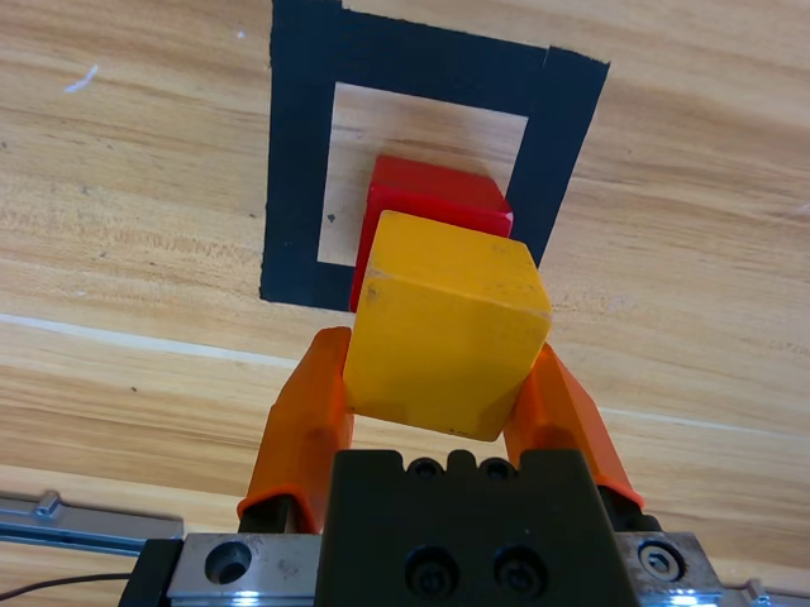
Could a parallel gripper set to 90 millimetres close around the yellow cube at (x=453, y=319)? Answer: yes
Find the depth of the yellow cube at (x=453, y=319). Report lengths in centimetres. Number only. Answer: 11.0
